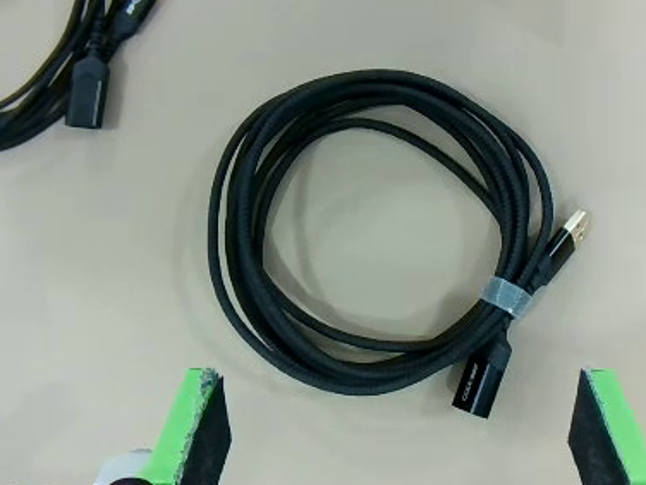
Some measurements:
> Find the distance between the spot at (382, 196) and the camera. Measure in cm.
26.1 cm
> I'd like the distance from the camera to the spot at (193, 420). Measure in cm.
11.3 cm
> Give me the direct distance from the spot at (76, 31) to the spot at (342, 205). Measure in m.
0.153 m
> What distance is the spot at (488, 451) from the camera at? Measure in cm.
24.7 cm
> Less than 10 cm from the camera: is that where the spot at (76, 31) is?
no
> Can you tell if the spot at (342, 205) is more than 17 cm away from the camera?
yes
